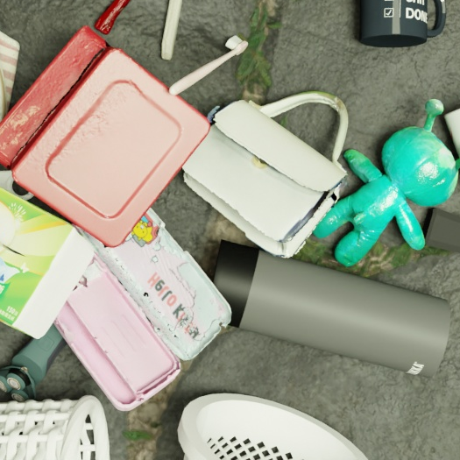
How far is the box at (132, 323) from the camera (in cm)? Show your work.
Opposite edges: (79, 230), (182, 360)
Physical size parallel to the image plane ≈ 16.5 cm
Size in the image = √((182 − 79)² + (360 − 230)²) = 166 px
Focal length ≈ 800 px
Distance from the camera = focal length × physical size / size in the image = 800 × 16.5 / 166 = 79.5 cm
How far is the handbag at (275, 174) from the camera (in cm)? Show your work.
Opposite edges: (182, 171), (346, 172)
Physical size parallel to the image plane ≈ 16.8 cm
Size in the image = √((346 − 182)² + (172 − 171)²) = 164 px
Distance from the camera = focal length × physical size / size in the image = 800 × 16.8 / 164 = 82.0 cm
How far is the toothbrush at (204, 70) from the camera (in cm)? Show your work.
Opposite edges: (174, 95), (243, 39)
Physical size parallel to the image plane ≈ 8.8 cm
Size in the image = √((243 − 174)² + (95 − 39)²) = 89 px
Distance from the camera = focal length × physical size / size in the image = 800 × 8.8 / 89 = 79.1 cm
